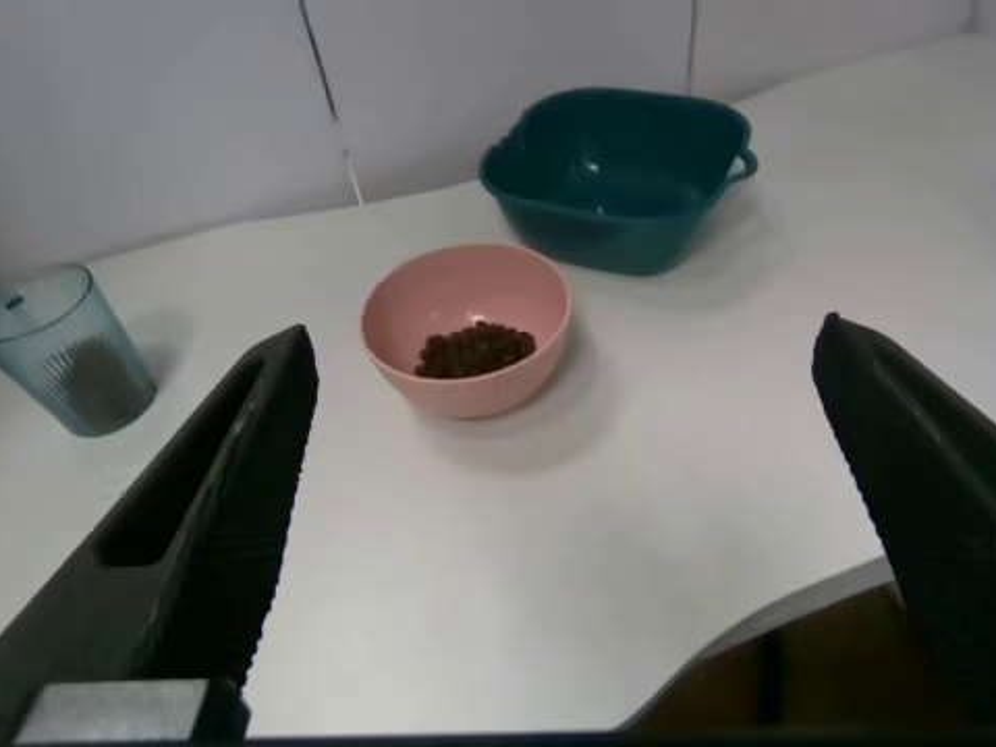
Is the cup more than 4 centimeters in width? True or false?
True.
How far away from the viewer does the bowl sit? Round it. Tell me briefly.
Roughly 50 centimeters.
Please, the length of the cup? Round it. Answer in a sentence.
It's about 13 centimeters long.
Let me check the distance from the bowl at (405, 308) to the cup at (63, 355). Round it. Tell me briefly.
About 23 centimeters, straight-line.
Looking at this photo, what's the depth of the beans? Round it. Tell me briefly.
Roughly 49 centimeters from the viewpoint.
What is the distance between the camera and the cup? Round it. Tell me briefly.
45 centimeters from the camera.
